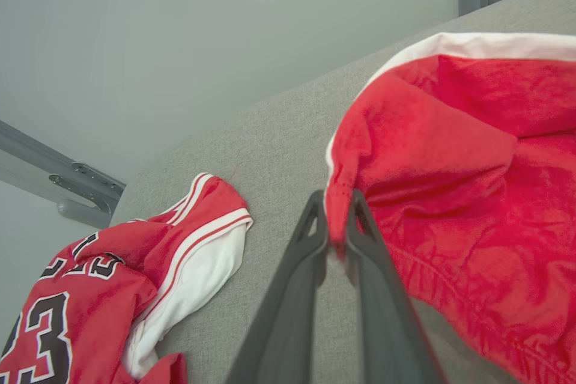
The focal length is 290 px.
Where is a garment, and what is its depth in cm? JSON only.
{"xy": [521, 145], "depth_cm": 16.6}
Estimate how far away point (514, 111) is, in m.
0.158
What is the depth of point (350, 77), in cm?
32.2
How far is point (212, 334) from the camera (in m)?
0.220
